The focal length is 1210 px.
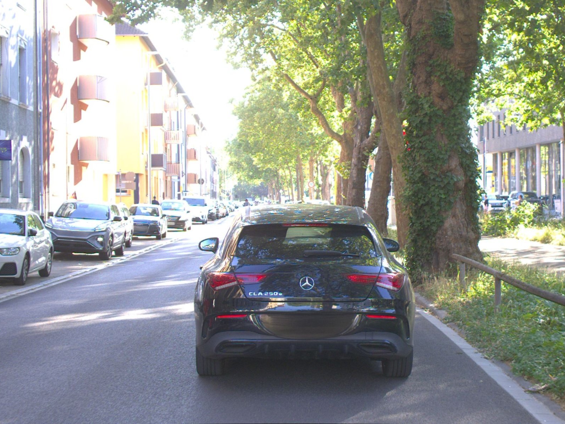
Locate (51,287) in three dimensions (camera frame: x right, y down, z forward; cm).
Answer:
(-438, 142, 2295)

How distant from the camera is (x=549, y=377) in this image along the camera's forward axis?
955 cm

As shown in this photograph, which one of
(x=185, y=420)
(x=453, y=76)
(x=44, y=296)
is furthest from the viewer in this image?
(x=44, y=296)

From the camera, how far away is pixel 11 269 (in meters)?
22.6

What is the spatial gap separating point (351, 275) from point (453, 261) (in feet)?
35.2

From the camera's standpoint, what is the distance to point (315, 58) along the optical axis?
2150 inches

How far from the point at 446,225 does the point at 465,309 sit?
3.81 m

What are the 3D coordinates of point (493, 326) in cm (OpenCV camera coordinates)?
(226, 122, 1294)

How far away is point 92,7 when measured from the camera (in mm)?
56871

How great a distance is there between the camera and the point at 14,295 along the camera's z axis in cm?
2051

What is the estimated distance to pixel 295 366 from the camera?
925cm

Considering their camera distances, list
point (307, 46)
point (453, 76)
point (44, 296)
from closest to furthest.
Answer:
point (453, 76) → point (44, 296) → point (307, 46)

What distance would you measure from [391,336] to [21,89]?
113 feet

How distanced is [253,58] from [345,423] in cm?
4909

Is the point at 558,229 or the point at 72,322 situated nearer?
the point at 72,322

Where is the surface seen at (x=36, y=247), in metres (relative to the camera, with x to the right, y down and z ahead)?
(-4.70, 0.68, 23.15)

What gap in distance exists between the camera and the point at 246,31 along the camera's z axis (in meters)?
57.0

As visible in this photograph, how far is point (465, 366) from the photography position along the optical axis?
434 inches

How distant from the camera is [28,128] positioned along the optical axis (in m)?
42.7

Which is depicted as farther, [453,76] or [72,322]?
[453,76]

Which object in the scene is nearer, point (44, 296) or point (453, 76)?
point (453, 76)

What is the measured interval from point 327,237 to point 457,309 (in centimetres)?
708

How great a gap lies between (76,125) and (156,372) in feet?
138
